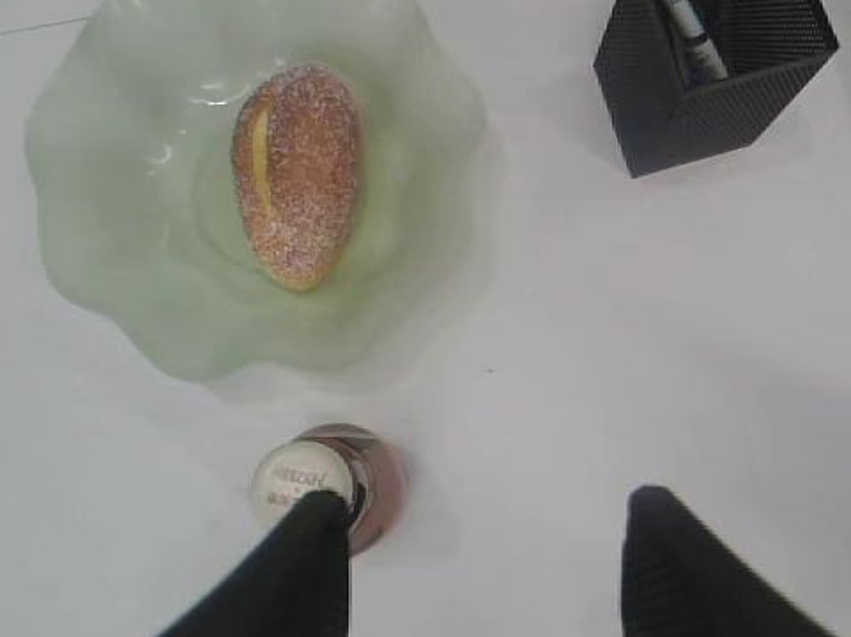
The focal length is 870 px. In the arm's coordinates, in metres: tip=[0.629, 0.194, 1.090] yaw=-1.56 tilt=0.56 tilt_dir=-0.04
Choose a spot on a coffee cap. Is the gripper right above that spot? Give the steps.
Coffee cap: pixel (303, 473)
Where the gripper would land: (453, 510)
Error right in the picture: about -0.051 m
Error up in the picture: about 0.014 m
Picture right, in the arm's axes = (cos(yaw), sin(yaw)) = (cos(-1.56), sin(-1.56)) = (0.011, -1.000)
Picture up, in the arm's axes = (-sin(yaw), cos(yaw)) = (1.000, 0.011)
Move = error right * picture right + error up * picture up = -0.051 * (0.011, -1.000) + 0.014 * (1.000, 0.011) = (0.013, 0.051) m
Target = tip + move = (0.629, 0.194) + (0.013, 0.051) = (0.642, 0.245) m
Length of the move = sqrt(0.013^2 + 0.051^2) = 0.053 m
Lined up (within 0.02 m)? 0.053 >= 0.02, so no
